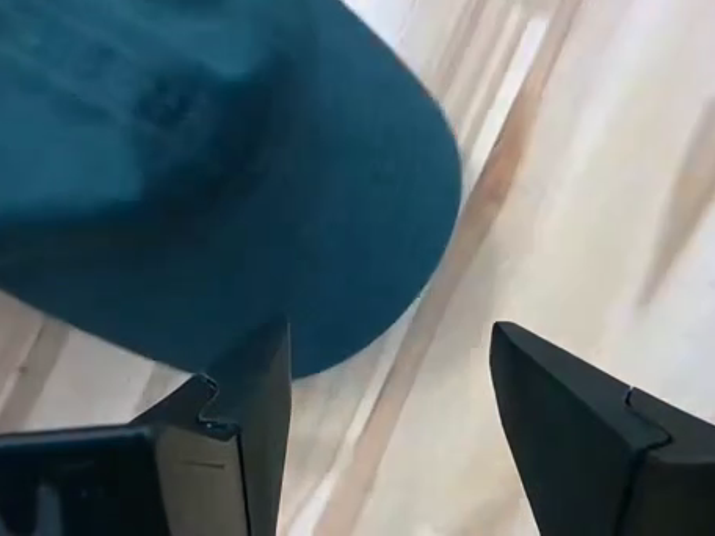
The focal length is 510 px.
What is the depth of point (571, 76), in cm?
25.7
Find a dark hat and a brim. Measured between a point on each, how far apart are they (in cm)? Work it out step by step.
Dark hat: pixel (162, 149), depth ≈ 15.2 cm
Brim: pixel (319, 251), depth ≈ 20.0 cm
Offset across the image ≈ 5.2 cm
Depth offset = 20.0 − 15.2 = 4.8 cm
Distance = √(offset across the image² + depth offset²) = √(5.2² + 4.8²) = 7.1 cm
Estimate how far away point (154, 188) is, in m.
0.153
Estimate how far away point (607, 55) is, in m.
0.262
